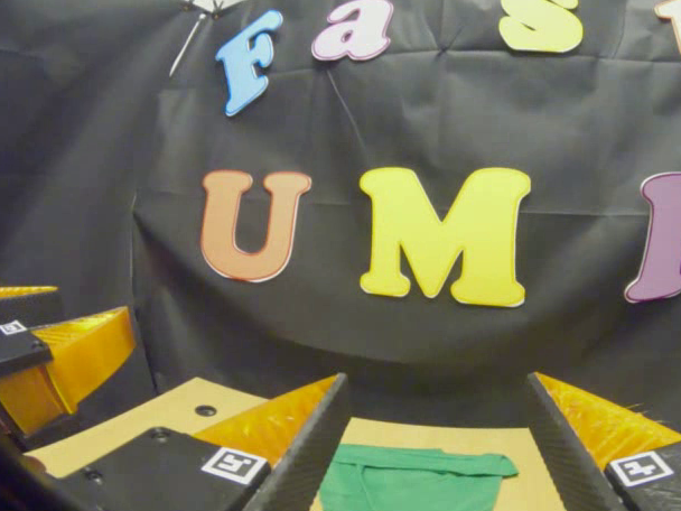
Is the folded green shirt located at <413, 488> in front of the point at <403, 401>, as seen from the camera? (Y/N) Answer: Y
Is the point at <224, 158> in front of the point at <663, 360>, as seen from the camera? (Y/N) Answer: N
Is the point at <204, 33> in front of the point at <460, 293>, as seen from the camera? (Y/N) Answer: N
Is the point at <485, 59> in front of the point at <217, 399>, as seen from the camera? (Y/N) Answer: Y
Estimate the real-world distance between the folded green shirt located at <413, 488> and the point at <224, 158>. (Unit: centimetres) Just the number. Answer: 96.7
